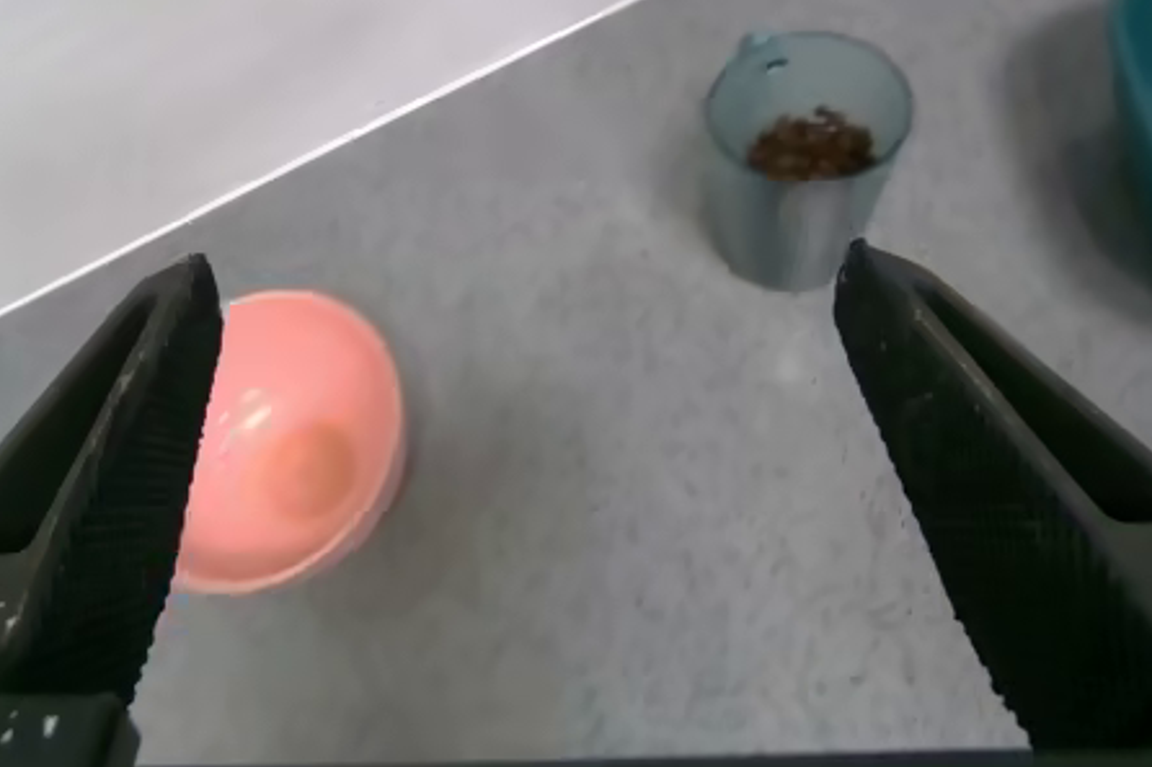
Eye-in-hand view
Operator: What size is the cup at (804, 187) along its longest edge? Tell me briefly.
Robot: Along its longest axis, the cup at (804, 187) measures 124mm.
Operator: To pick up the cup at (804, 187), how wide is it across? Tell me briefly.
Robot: The real-world width of the cup at (804, 187) is close to 83mm.
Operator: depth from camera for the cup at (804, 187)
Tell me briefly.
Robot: In this image, the depth of the cup at (804, 187) is roughly 339mm.
